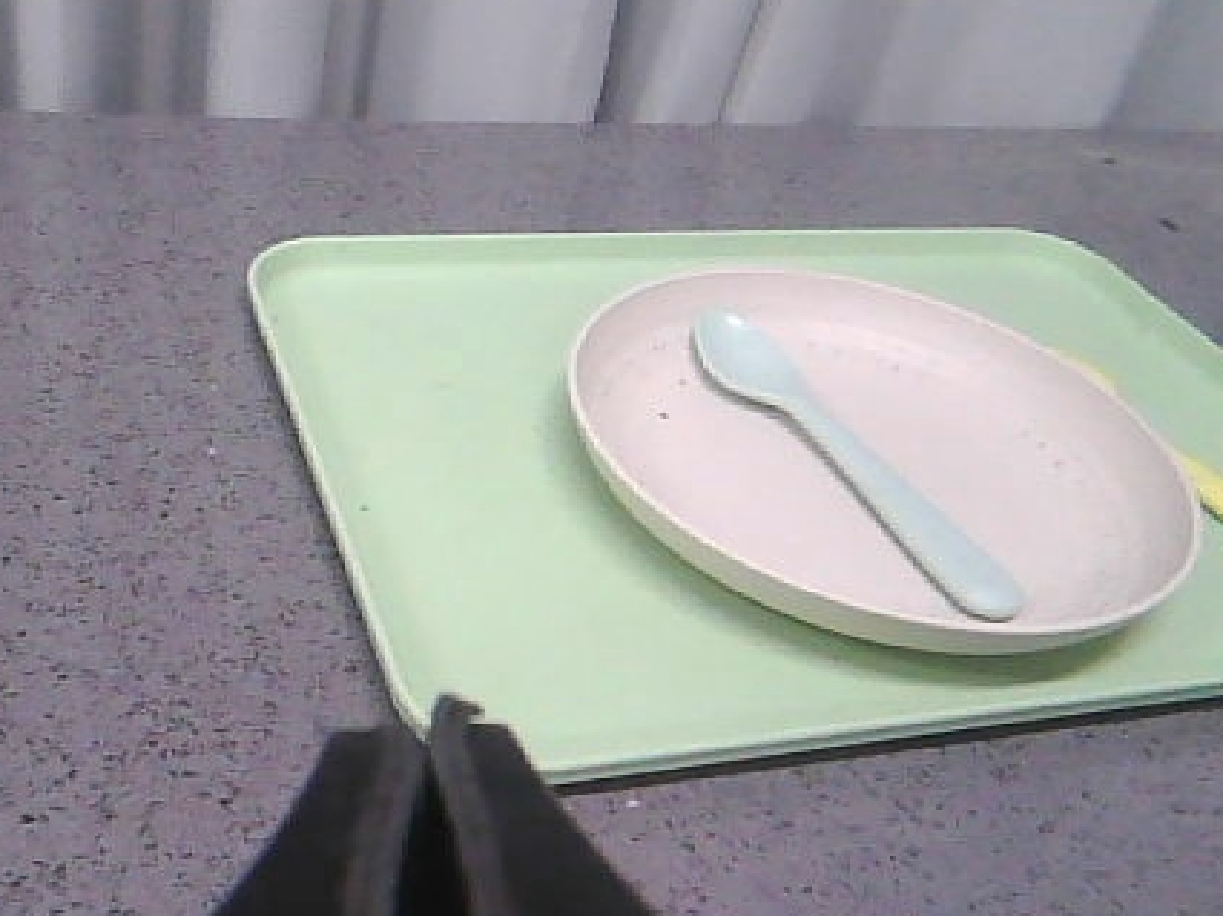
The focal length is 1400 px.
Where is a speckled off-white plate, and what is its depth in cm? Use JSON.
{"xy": [1011, 440], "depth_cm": 49.7}
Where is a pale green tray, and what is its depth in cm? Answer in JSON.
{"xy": [515, 592], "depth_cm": 40.7}
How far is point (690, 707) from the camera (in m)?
0.378
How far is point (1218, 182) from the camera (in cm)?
74.5
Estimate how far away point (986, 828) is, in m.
0.361
